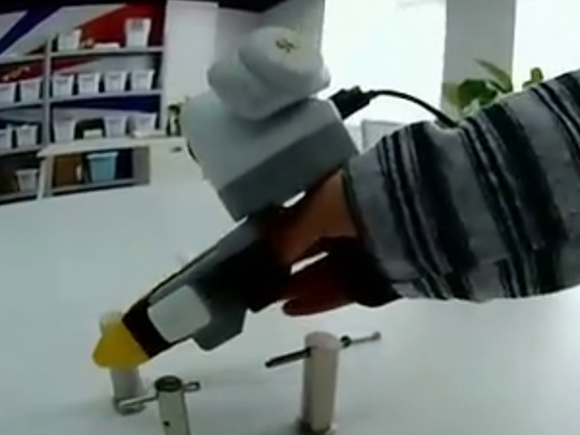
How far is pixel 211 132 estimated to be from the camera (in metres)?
0.181

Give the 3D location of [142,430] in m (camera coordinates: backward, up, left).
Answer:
(-0.212, -0.126, 0.092)

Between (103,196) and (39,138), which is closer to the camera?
(103,196)

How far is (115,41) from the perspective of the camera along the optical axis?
4.899 meters

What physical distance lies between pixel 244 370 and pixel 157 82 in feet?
17.573

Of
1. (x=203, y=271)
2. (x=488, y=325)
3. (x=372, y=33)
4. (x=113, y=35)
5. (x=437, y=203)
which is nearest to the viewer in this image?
(x=437, y=203)

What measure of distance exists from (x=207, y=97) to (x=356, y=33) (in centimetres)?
439.6

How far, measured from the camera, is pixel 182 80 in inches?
205.41

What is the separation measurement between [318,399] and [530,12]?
10.103ft

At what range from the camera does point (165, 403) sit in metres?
0.165

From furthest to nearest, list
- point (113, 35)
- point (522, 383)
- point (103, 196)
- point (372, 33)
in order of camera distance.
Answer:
1. point (113, 35)
2. point (372, 33)
3. point (103, 196)
4. point (522, 383)

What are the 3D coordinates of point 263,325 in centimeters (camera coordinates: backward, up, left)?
(-35.1, -9.5, 2.3)

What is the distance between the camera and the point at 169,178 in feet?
9.446

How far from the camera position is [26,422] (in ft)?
0.655

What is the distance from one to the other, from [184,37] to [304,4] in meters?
1.674

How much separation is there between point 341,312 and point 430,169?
244mm

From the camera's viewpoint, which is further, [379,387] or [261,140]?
[379,387]

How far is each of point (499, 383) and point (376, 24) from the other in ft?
13.690

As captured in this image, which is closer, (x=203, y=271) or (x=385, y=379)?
(x=203, y=271)

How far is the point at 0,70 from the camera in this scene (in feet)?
13.449

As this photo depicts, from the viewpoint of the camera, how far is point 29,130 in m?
4.214

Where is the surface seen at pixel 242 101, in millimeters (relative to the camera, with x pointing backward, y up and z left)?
(-169, 50, 20)

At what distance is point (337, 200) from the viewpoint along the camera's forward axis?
0.587 ft
